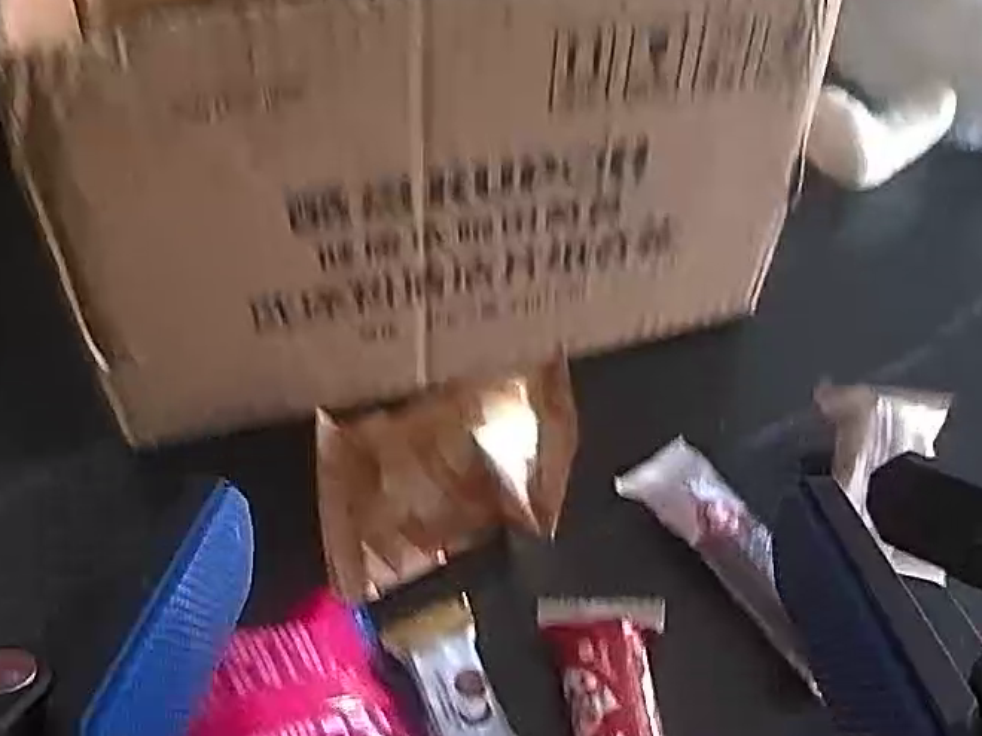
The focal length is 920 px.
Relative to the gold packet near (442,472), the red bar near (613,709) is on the right in the image.
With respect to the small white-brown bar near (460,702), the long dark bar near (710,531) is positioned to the right in the frame.
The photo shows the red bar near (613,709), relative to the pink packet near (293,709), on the right.
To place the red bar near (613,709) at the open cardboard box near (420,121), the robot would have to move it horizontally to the left in the image.
